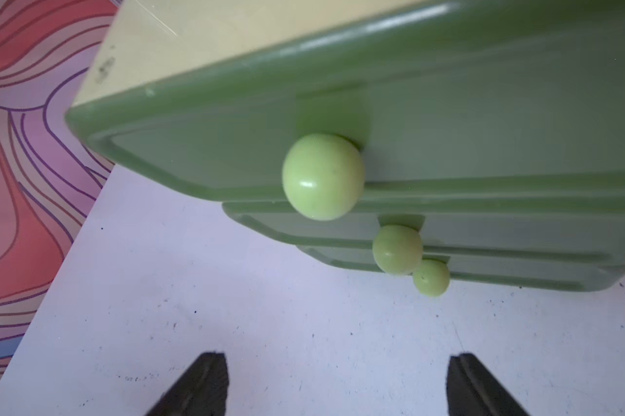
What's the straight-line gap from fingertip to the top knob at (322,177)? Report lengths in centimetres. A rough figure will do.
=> 5
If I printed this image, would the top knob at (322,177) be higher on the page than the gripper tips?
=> yes
